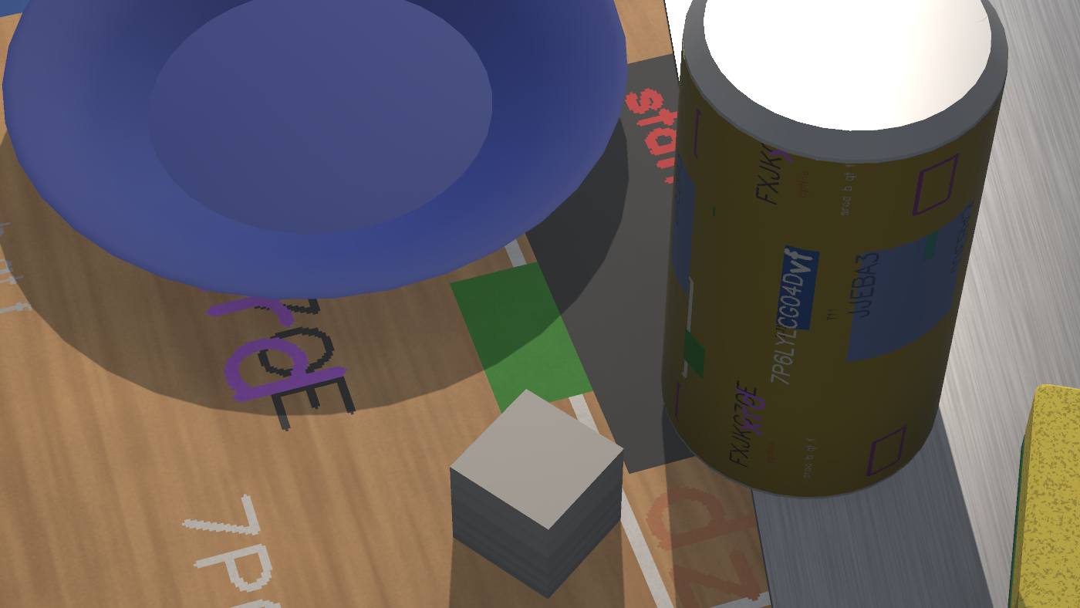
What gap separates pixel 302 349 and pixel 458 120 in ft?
0.272

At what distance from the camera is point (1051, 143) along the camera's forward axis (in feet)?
2.113

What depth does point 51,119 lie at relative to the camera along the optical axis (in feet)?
2.067

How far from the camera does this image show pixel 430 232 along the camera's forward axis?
0.612m

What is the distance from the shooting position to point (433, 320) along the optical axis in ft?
1.996

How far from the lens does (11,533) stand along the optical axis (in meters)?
0.568

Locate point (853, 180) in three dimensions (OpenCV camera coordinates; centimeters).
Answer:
(6.2, -2.4, 48.3)

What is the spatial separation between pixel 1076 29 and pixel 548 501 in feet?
0.750

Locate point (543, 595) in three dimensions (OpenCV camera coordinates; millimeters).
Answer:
(1, 66, 556)

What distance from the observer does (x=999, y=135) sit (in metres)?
0.646

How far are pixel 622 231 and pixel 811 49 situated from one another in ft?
0.469

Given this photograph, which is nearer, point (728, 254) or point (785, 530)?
point (728, 254)

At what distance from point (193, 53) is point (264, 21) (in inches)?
0.87

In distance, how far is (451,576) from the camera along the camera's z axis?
560 millimetres

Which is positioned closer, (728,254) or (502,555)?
(728,254)

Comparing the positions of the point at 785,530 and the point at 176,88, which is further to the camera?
the point at 176,88

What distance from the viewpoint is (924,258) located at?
20.03 inches
